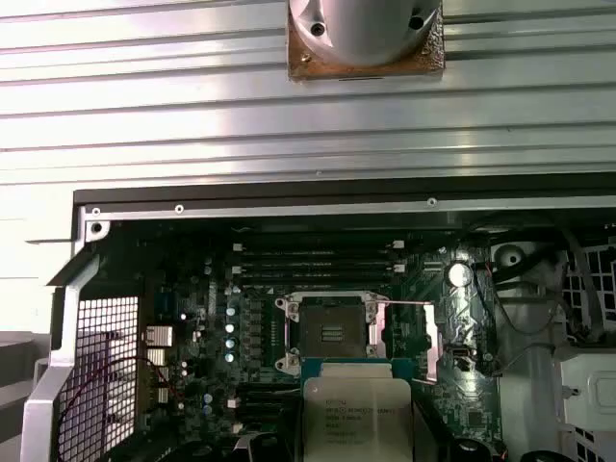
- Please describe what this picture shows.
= The picture shows an open computer case with a motherboard and an empty-looking processor socket inside, while a pale silvery square processor is held in the foreground near the bottom edge.
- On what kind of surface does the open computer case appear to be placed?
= The case appears to rest on a ridged, silvery metal surface.
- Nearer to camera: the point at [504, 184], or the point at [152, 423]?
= point at [504, 184]
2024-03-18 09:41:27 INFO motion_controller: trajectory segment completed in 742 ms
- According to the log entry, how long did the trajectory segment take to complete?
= 742 ms
